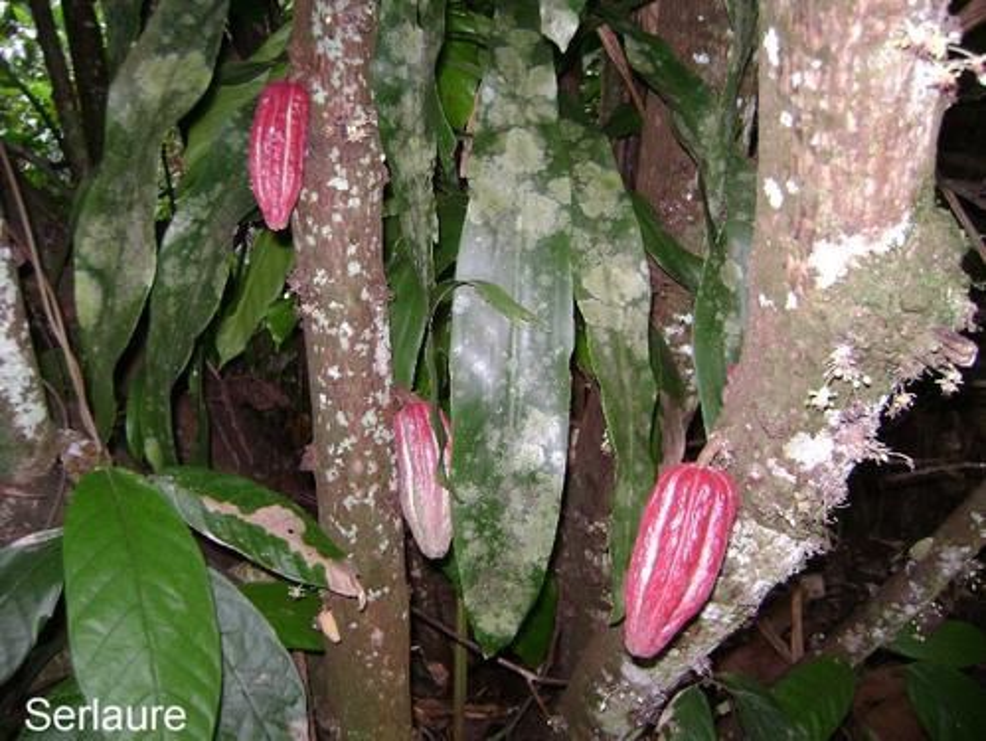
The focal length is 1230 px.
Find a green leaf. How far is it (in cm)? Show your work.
Location: (613, 330)
Opposite edges: (593, 129), (621, 615)
Size in pixels = sqrt((621 - 593)^2 + (615 - 129)^2) = 487 px
Physical size: about 38.6 cm
Depth = focal length * physical size / size in pixels = 1230 * 38.6 / 487 = 97.5 cm
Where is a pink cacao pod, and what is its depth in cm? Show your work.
Location: (676, 554)
Opposite edges: (641, 657), (708, 469)
Size in pixels = sqrt((708 - 641)^2 + (657 - 469)^2) = 200 px
Physical size: about 14.4 cm
Depth = focal length * physical size / size in pixels = 1230 * 14.4 / 200 = 88.6 cm
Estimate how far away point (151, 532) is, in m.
0.967
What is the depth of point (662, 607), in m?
0.898
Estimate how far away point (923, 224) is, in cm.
74.5
